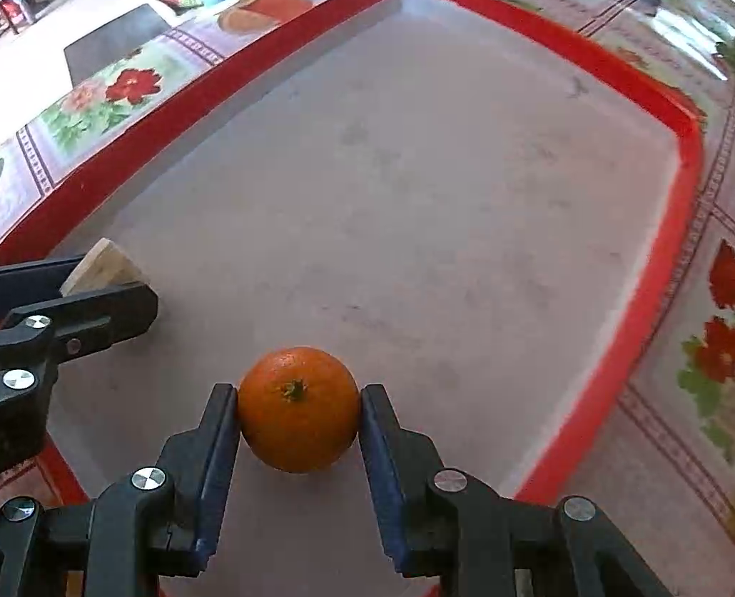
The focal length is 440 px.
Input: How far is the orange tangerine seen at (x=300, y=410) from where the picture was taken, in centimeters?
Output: 10.3 centimetres
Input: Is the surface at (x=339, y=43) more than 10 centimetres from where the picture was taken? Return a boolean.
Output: true
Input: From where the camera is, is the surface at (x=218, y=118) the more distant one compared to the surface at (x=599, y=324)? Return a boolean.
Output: true
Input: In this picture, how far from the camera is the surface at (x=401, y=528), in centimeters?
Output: 7.3 centimetres
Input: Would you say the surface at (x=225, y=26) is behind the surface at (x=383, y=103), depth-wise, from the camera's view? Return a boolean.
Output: true
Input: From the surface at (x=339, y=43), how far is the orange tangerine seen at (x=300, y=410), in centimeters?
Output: 20.8 centimetres
